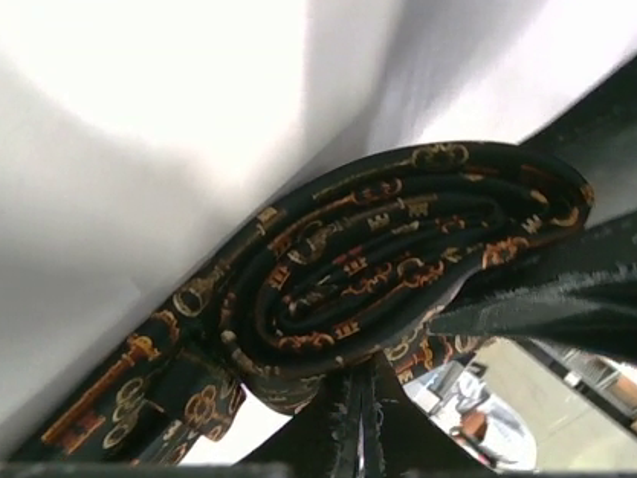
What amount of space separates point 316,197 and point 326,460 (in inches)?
2.59

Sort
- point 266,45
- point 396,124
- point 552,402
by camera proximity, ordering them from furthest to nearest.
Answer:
point 552,402, point 396,124, point 266,45

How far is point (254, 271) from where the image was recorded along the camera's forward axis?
130 millimetres

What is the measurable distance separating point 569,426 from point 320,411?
14.376ft

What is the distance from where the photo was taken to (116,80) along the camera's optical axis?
0.076 metres

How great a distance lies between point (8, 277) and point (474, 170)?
0.332 ft

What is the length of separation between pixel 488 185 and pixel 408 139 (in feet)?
0.112

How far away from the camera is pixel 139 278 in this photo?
10.7 centimetres

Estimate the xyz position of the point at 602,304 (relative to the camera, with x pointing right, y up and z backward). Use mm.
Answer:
(65, -15, -130)

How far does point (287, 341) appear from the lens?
127 millimetres

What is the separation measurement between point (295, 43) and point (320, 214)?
0.149ft

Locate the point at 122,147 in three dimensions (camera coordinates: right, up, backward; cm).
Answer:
(-2.6, 1.2, -8.4)

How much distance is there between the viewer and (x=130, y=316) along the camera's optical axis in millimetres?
113

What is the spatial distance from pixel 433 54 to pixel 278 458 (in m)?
0.102

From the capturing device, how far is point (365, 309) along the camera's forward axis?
13.1cm

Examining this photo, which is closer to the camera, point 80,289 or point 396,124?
point 80,289

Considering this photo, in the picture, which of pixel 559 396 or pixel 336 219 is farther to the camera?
pixel 559 396

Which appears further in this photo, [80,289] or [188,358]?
[188,358]

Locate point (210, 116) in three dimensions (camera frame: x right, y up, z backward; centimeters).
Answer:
(-1.6, 1.8, -9.4)

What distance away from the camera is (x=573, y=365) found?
13.493 ft

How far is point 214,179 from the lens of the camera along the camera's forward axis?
106mm

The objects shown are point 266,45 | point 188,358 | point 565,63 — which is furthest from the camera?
point 565,63

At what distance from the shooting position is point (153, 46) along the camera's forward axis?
0.077m
